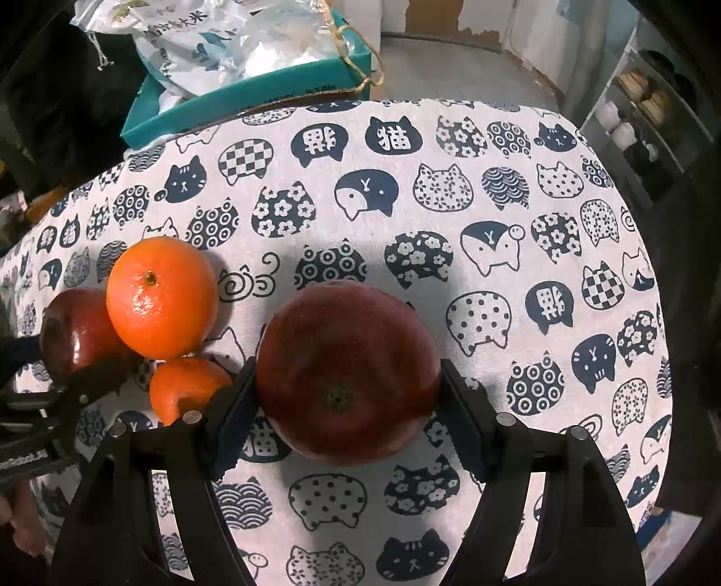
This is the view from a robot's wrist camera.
Q: Quick one: depth of the small orange located at column 187, row 388? A rough figure will do.
A: Maybe 10 cm.
Q: Quick one: depth of the teal box located at column 244, row 95? A rough figure will do.
A: Maybe 26 cm.
Q: Quick one: depth of the surface at column 419, row 363? A rough figure will do.
A: Maybe 9 cm.
Q: Quick one: depth of the surface at column 559, row 326? A rough figure will do.
A: Maybe 13 cm.
Q: Quick one: depth of the surface at column 281, row 208? A rough figure will do.
A: Maybe 16 cm.
Q: Quick one: depth of the surface at column 520, row 337? A rough figure will do.
A: Maybe 14 cm.
Q: Depth-wise, the surface at column 262, row 103 or the surface at column 288, row 131: which comes first?
A: That would be the surface at column 288, row 131.
